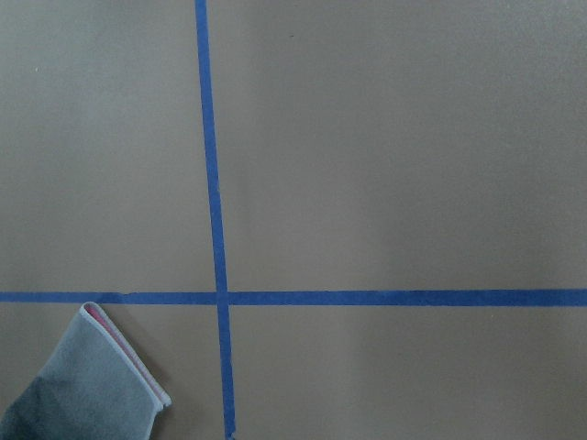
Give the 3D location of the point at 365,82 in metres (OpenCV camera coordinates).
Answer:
(0.048, -0.091, 0.284)

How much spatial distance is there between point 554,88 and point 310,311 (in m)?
0.206

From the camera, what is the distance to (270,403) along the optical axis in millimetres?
312

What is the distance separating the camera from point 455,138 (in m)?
0.264

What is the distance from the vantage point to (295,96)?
0.303 meters

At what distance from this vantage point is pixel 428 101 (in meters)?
0.270

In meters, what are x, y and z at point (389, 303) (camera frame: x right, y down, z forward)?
(0.063, 0.057, 0.280)

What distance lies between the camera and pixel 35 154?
405mm

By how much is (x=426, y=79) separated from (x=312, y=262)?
14.3 cm

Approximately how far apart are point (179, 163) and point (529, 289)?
263mm

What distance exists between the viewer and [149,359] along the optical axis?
1.160 ft

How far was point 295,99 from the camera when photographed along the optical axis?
30.3 cm

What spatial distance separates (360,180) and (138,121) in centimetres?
19.9

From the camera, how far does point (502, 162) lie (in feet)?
0.834

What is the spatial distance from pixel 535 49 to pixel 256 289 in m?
0.237

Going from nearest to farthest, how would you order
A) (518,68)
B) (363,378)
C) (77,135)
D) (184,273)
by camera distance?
(518,68), (363,378), (184,273), (77,135)

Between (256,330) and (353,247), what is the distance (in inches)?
3.85

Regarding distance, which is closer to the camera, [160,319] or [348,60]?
[348,60]

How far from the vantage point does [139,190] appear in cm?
35.7

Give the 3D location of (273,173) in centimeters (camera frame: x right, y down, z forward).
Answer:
(-1.5, -3.3, 31.0)

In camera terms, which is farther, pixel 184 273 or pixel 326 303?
pixel 184 273

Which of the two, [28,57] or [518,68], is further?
[28,57]

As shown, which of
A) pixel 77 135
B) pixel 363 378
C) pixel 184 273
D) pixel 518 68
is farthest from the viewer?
pixel 77 135
